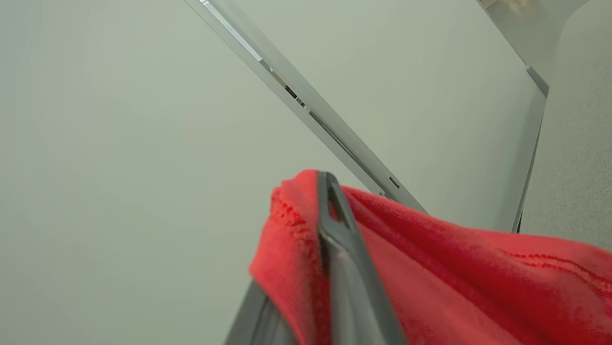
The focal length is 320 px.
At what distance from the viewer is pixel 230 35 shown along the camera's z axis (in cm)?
61.5

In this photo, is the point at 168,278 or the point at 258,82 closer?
the point at 168,278

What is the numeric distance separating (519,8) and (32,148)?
11.206 ft

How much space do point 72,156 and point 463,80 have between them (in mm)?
1013

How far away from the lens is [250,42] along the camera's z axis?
630 millimetres

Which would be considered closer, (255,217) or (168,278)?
(168,278)

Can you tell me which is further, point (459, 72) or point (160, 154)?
point (459, 72)

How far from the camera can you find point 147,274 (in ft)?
1.486

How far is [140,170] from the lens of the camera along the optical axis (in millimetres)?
480

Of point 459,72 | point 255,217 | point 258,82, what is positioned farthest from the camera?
point 459,72

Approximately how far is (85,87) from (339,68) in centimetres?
50.9

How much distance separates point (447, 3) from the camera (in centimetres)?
104.3

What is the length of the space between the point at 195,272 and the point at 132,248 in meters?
0.097

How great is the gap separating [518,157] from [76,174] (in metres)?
1.171

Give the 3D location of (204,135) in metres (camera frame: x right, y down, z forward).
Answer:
(-0.174, -0.065, 0.545)

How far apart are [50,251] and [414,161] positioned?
2.381ft

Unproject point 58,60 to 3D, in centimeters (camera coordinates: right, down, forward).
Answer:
(-37.1, -16.8, 45.9)

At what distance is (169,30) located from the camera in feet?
1.838

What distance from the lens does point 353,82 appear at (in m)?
0.752

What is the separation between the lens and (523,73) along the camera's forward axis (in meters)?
1.194

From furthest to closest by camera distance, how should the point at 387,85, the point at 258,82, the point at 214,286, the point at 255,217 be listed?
the point at 387,85 → the point at 258,82 → the point at 255,217 → the point at 214,286

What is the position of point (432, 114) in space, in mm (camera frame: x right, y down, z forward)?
(348, -160, 861)

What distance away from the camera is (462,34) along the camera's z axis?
1037 millimetres
